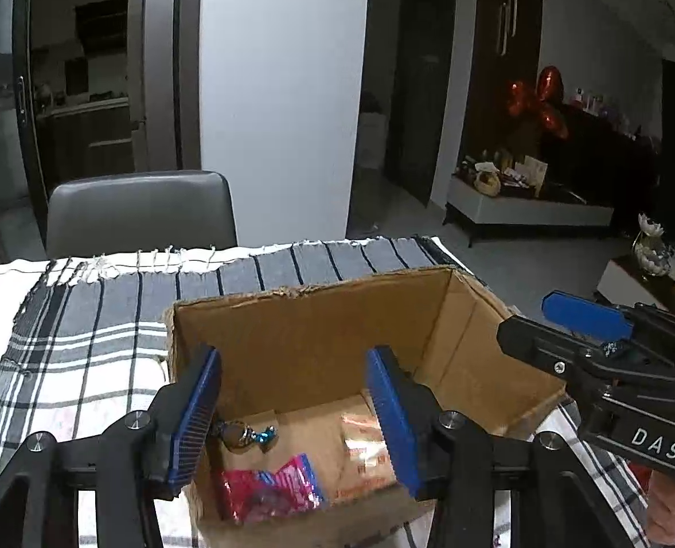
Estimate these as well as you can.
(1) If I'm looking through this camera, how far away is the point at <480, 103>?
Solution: 83.5 inches or so.
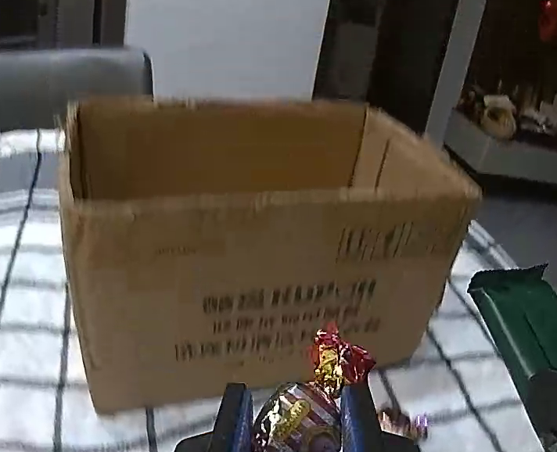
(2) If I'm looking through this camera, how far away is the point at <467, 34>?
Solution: 93.2 inches or so.
